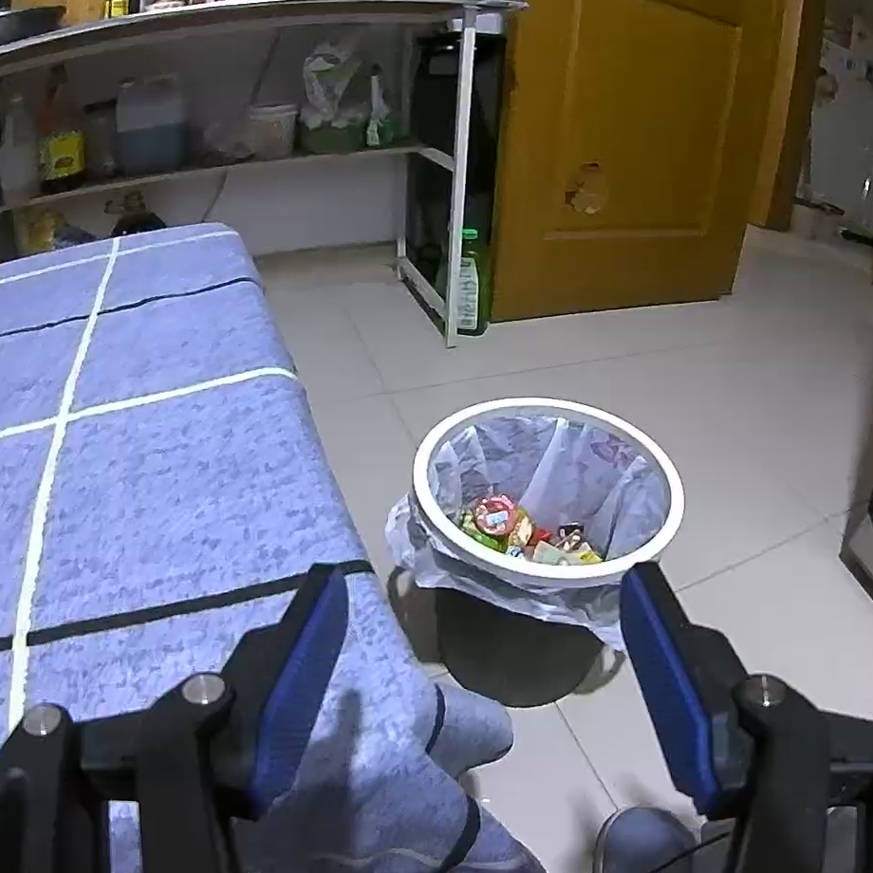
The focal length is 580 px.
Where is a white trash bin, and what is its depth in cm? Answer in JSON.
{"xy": [548, 497], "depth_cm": 63.0}
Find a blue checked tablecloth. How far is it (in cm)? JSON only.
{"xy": [44, 473], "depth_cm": 23.7}
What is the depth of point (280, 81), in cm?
117.5
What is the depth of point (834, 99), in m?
2.427
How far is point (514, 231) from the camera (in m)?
1.251
